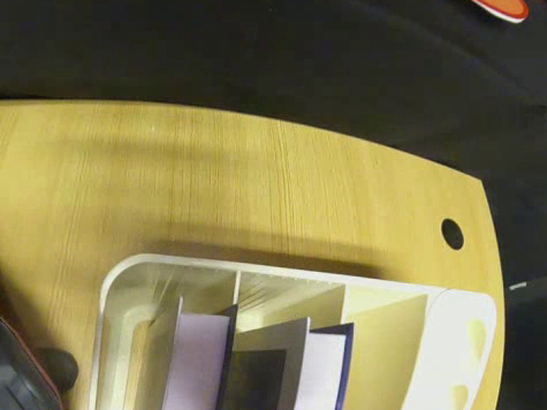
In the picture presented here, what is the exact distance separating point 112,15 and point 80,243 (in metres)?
0.291

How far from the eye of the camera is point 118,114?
0.479 metres

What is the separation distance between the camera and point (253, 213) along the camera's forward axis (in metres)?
0.476

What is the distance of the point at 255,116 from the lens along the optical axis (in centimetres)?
54.9

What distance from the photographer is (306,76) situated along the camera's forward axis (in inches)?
16.14

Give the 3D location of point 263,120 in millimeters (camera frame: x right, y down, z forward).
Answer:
(-7, -143, 552)

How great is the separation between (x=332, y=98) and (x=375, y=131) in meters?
0.130

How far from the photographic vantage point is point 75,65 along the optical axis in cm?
36.3

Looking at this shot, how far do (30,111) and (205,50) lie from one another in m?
0.290

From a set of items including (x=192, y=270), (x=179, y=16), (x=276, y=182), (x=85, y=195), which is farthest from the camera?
(x=276, y=182)

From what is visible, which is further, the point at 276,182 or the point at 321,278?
the point at 276,182

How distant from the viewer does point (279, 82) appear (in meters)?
0.429

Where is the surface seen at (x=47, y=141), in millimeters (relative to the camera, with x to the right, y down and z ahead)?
(-290, -112, 429)

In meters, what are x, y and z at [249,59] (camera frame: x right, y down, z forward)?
(-0.010, -0.177, 0.377)

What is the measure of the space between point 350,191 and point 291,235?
0.135 meters

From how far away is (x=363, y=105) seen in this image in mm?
473

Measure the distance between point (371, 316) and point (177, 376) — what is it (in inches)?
9.66

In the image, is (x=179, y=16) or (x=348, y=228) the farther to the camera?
(x=348, y=228)

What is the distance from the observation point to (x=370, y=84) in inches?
16.29

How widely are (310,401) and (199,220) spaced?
31.2 centimetres

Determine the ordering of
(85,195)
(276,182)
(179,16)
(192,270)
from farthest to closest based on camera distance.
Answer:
(276,182) > (85,195) > (179,16) > (192,270)

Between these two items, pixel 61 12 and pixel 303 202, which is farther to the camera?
pixel 303 202

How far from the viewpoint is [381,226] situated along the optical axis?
54.6 centimetres
